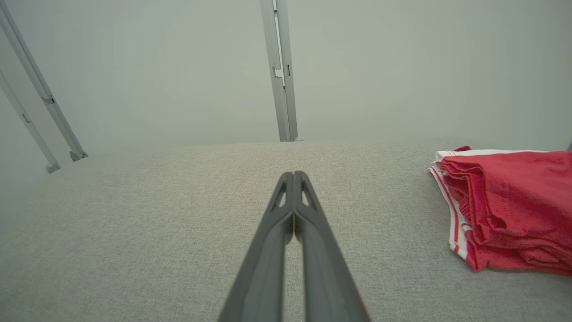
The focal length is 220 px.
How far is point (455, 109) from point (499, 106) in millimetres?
130

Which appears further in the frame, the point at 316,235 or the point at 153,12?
the point at 153,12

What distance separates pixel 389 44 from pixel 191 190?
67.3 cm

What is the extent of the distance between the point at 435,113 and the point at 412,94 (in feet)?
0.342

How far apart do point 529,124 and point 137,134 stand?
4.773 feet

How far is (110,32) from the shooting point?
2.453 feet

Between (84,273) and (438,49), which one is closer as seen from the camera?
(84,273)

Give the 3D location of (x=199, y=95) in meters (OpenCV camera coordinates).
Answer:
(-0.318, -0.239, 0.812)

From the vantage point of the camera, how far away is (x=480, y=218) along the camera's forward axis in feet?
0.669

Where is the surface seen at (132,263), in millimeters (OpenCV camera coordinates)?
(-181, 122, 255)

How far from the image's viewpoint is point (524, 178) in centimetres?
20.1

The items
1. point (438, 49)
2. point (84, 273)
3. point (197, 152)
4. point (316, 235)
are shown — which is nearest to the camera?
point (316, 235)

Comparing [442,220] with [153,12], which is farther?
[153,12]

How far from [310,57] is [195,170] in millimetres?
514

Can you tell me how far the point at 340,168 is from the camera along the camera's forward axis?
374mm

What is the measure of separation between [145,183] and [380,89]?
70.2 centimetres

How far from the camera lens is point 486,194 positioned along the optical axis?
0.199 metres

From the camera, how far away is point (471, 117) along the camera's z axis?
70.0cm

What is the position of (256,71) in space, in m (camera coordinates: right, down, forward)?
(-0.096, -0.297, 0.740)

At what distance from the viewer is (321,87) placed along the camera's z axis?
0.742 m

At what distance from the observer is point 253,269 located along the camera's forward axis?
0.061m

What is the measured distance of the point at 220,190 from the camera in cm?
35.3

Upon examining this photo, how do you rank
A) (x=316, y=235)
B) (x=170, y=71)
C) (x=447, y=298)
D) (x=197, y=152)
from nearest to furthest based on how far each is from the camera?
(x=316, y=235)
(x=447, y=298)
(x=197, y=152)
(x=170, y=71)
